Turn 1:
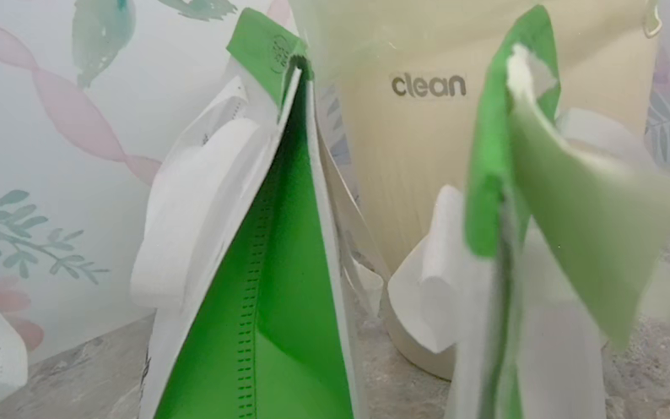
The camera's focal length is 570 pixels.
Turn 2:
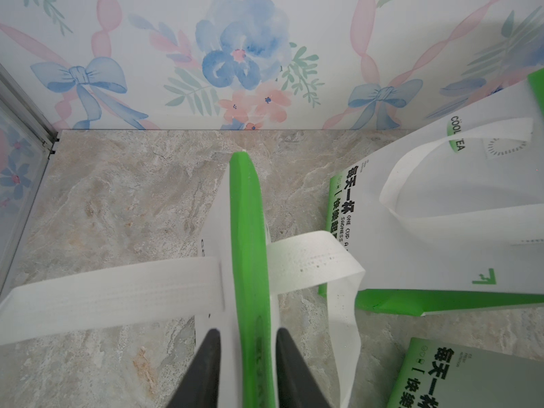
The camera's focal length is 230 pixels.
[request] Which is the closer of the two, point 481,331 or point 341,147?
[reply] point 481,331
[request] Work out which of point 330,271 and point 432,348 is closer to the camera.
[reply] point 330,271
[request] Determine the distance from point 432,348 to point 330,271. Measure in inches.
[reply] around 11.5 inches
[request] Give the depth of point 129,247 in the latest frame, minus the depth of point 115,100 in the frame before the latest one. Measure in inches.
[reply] -9.8 inches
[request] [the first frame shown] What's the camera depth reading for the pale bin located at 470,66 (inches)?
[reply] around 12.7 inches
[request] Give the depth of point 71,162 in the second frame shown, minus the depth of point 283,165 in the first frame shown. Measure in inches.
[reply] 4.7 inches
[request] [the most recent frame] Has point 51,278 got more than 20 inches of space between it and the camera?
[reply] no
